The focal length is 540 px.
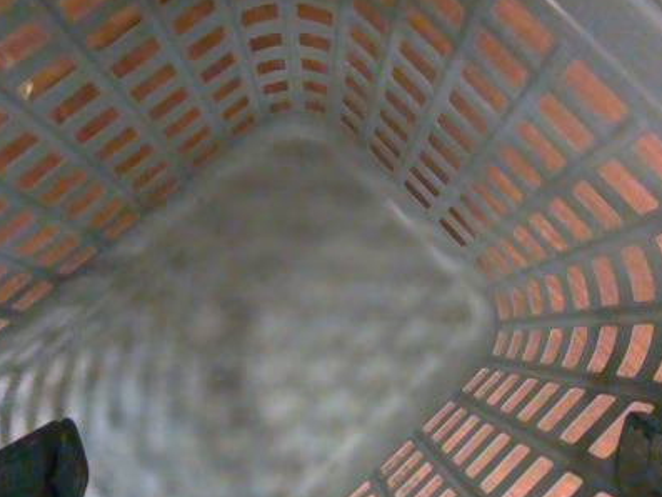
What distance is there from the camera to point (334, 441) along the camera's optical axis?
36.6cm

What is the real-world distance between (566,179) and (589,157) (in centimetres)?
2.2

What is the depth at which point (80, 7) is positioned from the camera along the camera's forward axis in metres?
0.225

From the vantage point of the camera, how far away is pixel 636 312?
0.220m

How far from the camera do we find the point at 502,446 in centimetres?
24.7

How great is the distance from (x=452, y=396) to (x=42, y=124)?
11.42 inches

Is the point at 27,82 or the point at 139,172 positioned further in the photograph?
the point at 139,172

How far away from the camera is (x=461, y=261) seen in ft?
1.245

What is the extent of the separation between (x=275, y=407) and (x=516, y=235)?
0.643 feet

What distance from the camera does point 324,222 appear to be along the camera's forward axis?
0.395 meters

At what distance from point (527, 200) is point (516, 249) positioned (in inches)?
2.10

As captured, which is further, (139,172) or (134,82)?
(139,172)

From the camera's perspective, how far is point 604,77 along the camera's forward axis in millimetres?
172

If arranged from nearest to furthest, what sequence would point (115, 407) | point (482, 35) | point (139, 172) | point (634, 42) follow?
point (634, 42) → point (482, 35) → point (139, 172) → point (115, 407)

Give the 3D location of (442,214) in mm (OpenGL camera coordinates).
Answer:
(76, 23, -364)

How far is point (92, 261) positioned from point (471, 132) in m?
0.265

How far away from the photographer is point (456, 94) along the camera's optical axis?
0.252 m

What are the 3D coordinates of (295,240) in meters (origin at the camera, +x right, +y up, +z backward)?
(-0.025, 0.005, -0.393)

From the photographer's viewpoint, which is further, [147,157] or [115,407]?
[115,407]

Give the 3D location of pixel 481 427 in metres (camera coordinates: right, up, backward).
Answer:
(0.080, -0.095, -0.282)

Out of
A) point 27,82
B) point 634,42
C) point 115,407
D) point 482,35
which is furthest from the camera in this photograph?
point 115,407

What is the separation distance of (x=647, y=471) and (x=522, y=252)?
0.765 ft

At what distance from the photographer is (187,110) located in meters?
0.330
